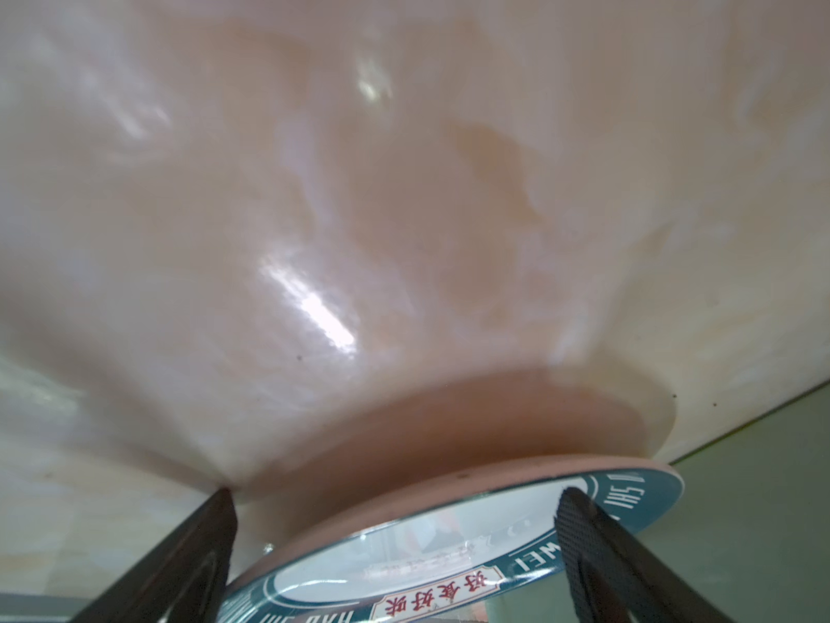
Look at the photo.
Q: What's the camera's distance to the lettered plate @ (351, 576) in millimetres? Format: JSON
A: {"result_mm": 144}
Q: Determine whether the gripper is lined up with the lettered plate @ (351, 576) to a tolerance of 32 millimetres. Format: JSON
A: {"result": false}
